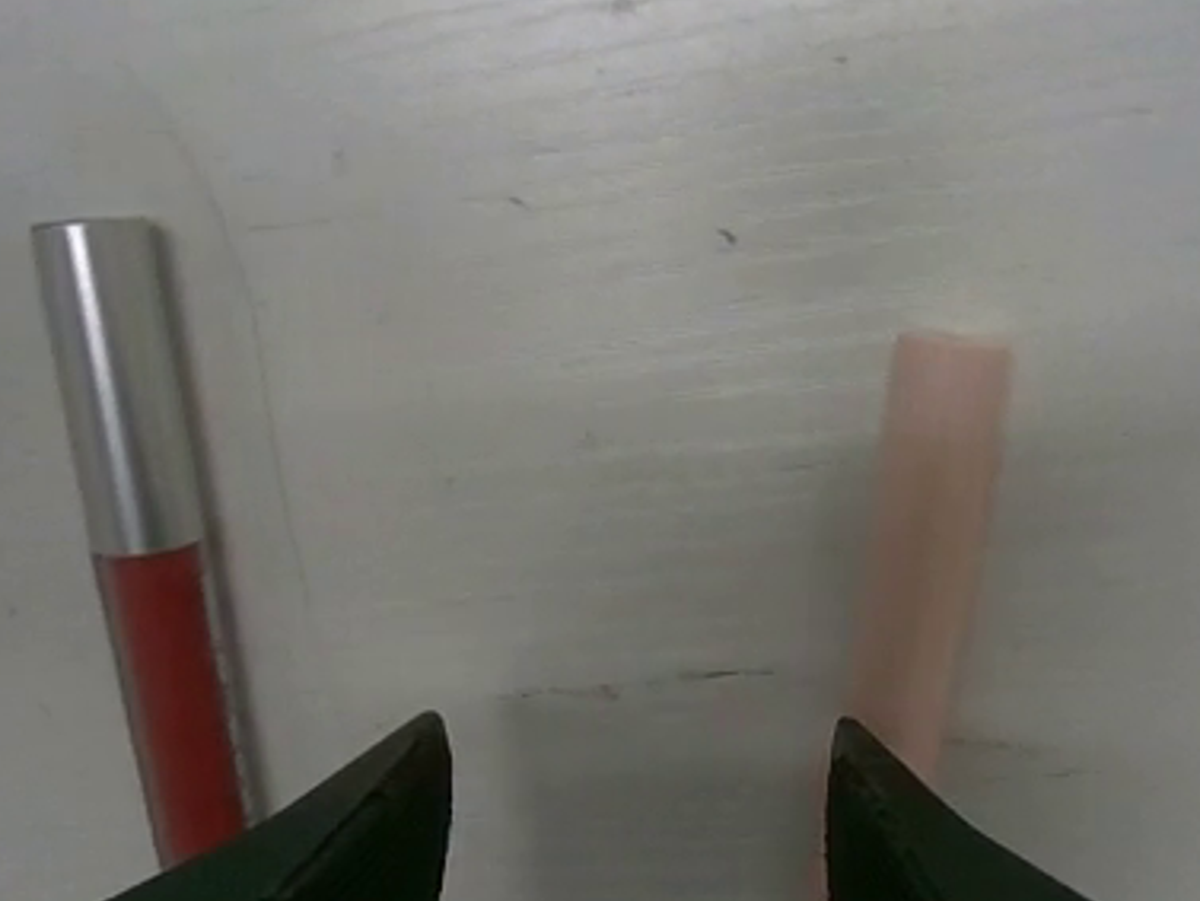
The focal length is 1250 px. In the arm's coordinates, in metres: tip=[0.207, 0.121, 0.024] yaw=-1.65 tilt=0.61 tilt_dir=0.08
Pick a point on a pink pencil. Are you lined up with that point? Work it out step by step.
Pink pencil: pixel (946, 393)
Spot straight below the gripper: (653, 703)
Gap right in the picture ≈ 0.035 m
Gap up in the picture ≈ 0.041 m
Picture right, in the arm's axes = (cos(yaw), sin(yaw)) = (cos(-1.65), sin(-1.65)) = (-0.079, -0.997)
Picture up, in the arm's axes = (-sin(yaw), cos(yaw)) = (0.997, -0.079)
Move = gap right × picture right + gap up × picture up = 0.035 × (-0.079, -0.997) + 0.041 × (0.997, -0.079) = (0.038, -0.038) m
Target = tip + move = (0.207, 0.121) + (0.038, -0.038) = (0.245, 0.083) m
Distance to move = √(0.038² + (-0.038)²) = 0.054 m
Lined up (within 0.02 m)? 0.054 ≥ 0.02, so no
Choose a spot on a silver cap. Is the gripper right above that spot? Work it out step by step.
Silver cap: pixel (97, 265)
Spot straight below the gripper: (653, 703)
Gap right in the picture ≈ -0.069 m
Gap up in the picture ≈ 0.056 m
Picture right, in the arm's axes = (cos(yaw), sin(yaw)) = (cos(-1.65), sin(-1.65)) = (-0.079, -0.997)
Picture up, in the arm's axes = (-sin(yaw), cos(yaw)) = (0.997, -0.079)
Move = gap right × picture right + gap up × picture up = -0.069 × (-0.079, -0.997) + 0.056 × (0.997, -0.079) = (0.061, 0.064) m
Target = tip + move = (0.207, 0.121) + (0.061, 0.064) = (0.268, 0.185) m
Distance to move = √(0.061² + 0.064²) = 0.088 m
Lined up (within 0.02 m)? 0.088 ≥ 0.02, so no
